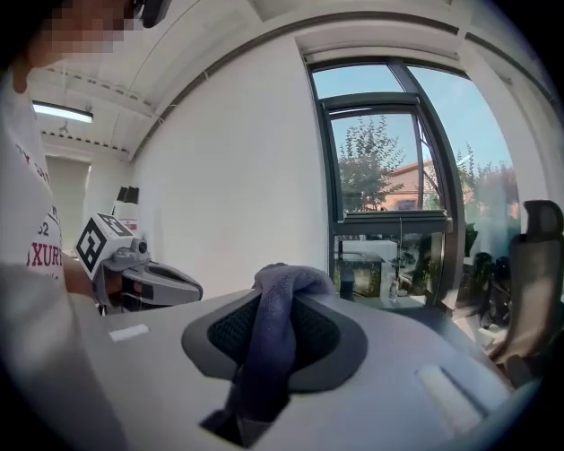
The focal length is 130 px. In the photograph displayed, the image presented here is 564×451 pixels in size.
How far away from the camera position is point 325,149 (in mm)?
736

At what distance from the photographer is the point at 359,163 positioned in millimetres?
762

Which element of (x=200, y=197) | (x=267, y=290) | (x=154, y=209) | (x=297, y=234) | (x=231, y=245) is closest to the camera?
(x=267, y=290)

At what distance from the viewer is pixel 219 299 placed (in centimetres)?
8.0

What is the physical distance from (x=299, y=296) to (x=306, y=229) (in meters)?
0.463

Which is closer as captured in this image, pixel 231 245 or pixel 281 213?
pixel 281 213

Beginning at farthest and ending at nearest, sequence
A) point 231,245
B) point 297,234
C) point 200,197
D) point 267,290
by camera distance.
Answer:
point 200,197 > point 231,245 > point 297,234 > point 267,290

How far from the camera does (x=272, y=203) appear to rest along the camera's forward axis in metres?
0.606

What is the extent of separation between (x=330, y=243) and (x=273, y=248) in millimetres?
328

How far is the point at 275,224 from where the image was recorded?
1.969 ft

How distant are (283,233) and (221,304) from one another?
1.686 ft

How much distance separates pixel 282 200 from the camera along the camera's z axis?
0.586 metres

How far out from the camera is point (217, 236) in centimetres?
74.8

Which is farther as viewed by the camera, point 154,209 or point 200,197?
point 154,209

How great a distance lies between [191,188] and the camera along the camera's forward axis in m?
0.871

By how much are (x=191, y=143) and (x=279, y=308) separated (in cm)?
135.5

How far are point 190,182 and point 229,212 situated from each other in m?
0.508

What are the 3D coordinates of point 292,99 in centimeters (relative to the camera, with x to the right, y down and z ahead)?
(6.1, -66.3, 56.1)

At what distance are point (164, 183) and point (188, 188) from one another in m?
0.586

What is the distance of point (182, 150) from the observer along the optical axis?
97.4 centimetres

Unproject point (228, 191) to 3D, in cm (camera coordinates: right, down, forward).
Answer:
(-30.1, -19.1, 71.4)

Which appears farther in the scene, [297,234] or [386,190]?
[386,190]

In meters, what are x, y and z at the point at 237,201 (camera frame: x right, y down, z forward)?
(-0.237, -0.128, 0.688)
